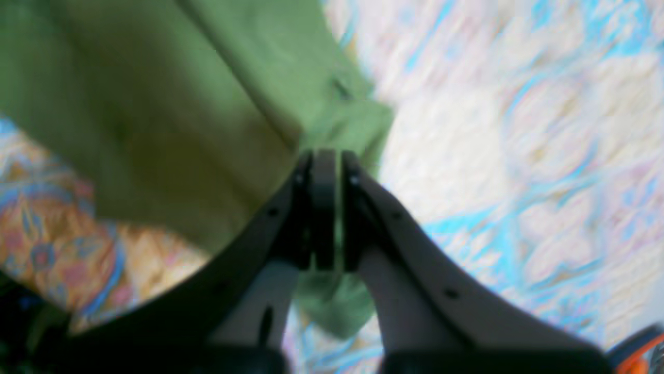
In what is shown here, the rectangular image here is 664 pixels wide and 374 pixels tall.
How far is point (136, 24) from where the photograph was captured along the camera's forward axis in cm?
16.1

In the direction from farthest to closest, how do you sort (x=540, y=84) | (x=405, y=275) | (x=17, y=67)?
(x=540, y=84)
(x=17, y=67)
(x=405, y=275)

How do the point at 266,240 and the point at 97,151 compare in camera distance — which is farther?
the point at 97,151

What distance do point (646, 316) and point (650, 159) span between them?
0.497 ft

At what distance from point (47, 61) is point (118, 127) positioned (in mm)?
51

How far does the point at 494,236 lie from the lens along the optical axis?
8.85 inches

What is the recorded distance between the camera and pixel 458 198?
215 millimetres

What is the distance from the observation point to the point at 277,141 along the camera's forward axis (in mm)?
177

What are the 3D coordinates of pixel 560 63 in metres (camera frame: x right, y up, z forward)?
(0.176, 0.096, 0.216)

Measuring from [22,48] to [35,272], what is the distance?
130 millimetres

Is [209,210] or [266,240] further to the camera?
[209,210]

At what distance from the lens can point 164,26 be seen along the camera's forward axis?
16.3 centimetres

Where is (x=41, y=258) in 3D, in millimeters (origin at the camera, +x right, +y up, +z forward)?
(-176, -43, 170)

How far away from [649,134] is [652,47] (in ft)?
0.23

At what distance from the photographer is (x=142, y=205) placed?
176 millimetres

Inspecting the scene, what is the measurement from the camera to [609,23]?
0.721 feet

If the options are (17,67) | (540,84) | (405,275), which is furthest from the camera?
(540,84)

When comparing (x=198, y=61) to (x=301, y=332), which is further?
(x=301, y=332)

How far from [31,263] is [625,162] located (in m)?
0.44

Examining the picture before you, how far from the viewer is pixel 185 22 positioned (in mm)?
165

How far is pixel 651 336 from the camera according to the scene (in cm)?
26.6

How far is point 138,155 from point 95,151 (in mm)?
23

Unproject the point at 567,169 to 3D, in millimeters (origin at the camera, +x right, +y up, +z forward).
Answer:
(191, 15, 229)
